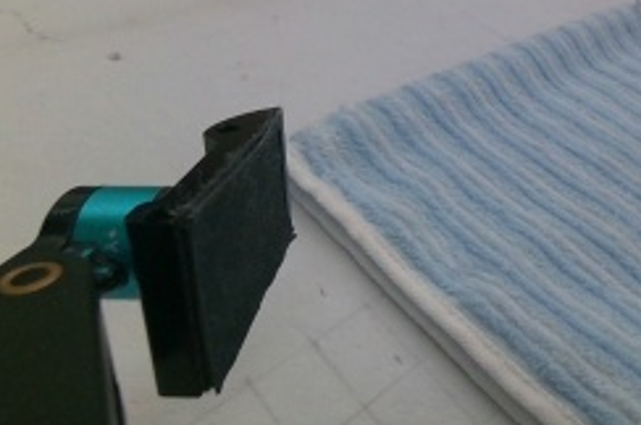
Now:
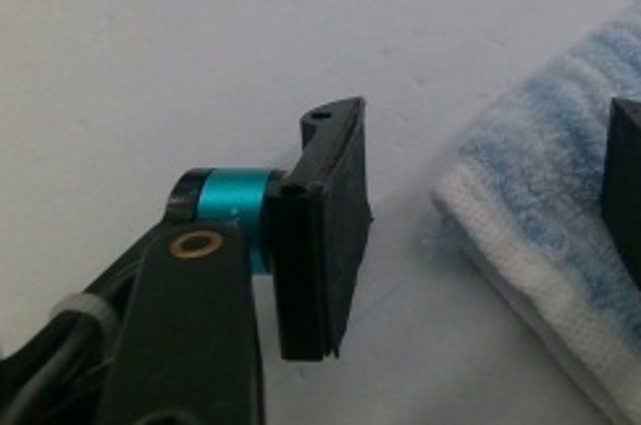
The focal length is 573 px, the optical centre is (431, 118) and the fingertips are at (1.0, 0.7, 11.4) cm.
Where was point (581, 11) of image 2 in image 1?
[364, 96]
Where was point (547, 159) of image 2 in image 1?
[330, 140]
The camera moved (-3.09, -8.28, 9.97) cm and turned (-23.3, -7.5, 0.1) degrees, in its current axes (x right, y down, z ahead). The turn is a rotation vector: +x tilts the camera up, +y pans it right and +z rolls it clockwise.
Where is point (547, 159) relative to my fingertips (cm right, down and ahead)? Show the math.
Match in image 1: (330, 140)
Lens distortion: small
Without the rotation = (330, 140) rotated by (23.3, 7.5, -0.1) degrees = (403, -102)
Parallax in y = -102 - 159 = -261 px
Pixels from centre = -102 - 118 = -220 px
Depth = (focal length * move down - pixels from centre * move ahead) / parallax = (573 * (-8.28) - (-220) * 9.97) / (-261) = (-4744.44 - (-2193.4)) / (-261) = -2551.04 / (-261) = 9.8 cm
Right of the camera = (x - centre x) * depth / focal length = (547 - 431) * 9.8 / 573 = 2.0 cm
Down from the camera = (y - centre y) * depth / focal length = (159 - 118) * 9.8 / 573 = 0.7 cm
From the fingertips = (right, down, depth) - fingertips = (2.0, 0.7, 9.8) - (1.0, 0.7, 11.4) = (1.0, 0.0, -1.6) cm
Between the fingers? yes
